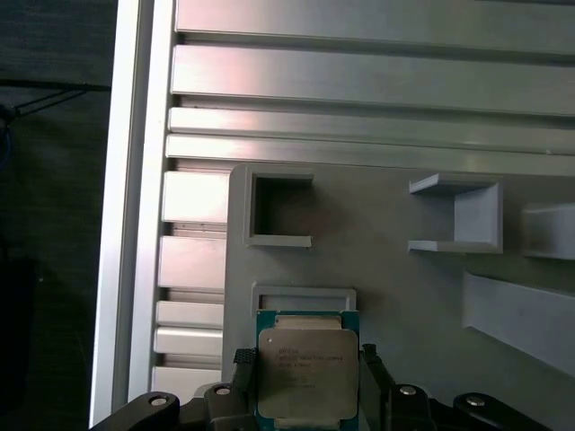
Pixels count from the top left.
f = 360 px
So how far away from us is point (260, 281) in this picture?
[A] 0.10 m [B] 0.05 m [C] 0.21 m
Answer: [C]
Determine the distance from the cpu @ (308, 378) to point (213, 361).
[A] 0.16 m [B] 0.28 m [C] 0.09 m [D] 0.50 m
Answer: [C]
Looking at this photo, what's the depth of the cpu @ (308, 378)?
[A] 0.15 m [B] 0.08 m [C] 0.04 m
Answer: [A]
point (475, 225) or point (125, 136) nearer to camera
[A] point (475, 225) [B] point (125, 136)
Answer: [A]
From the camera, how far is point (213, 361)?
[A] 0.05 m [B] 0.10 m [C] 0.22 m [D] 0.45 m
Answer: [C]
